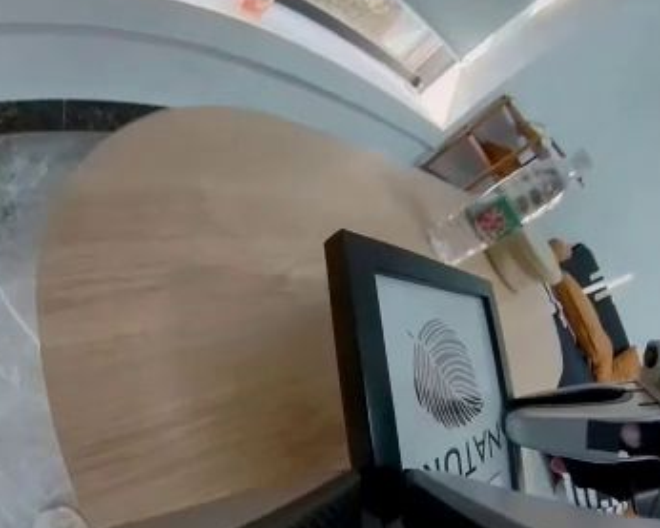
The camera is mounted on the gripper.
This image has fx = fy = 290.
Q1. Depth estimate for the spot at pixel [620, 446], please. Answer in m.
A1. 0.081

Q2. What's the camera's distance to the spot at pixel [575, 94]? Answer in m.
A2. 1.231

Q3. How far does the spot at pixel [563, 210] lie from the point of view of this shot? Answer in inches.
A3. 73.3

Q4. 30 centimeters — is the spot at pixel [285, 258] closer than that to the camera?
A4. yes

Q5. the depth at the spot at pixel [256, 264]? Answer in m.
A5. 0.217

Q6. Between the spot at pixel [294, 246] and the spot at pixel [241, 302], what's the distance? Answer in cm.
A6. 7.3

